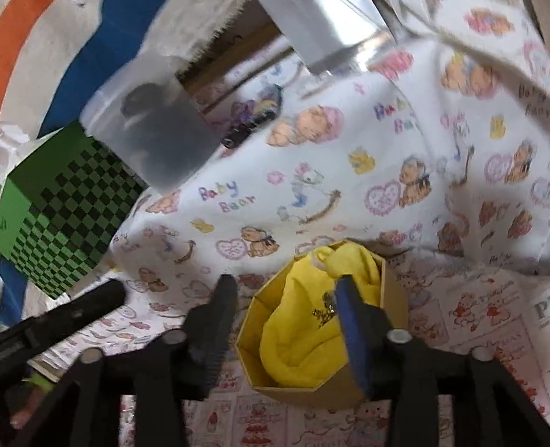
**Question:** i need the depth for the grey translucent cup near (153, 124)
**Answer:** 7.8 inches.

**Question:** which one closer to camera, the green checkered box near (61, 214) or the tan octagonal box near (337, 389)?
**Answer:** Closer: the tan octagonal box

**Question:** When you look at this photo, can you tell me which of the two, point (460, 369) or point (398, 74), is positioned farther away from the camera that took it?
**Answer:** Point (398, 74), I'd say.

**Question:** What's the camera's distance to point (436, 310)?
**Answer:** Close to 6.9 inches.

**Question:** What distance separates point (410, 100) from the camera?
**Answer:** About 5.5 inches.

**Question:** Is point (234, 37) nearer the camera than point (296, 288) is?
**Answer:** no

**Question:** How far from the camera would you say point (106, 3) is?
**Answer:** About 6.8 inches.

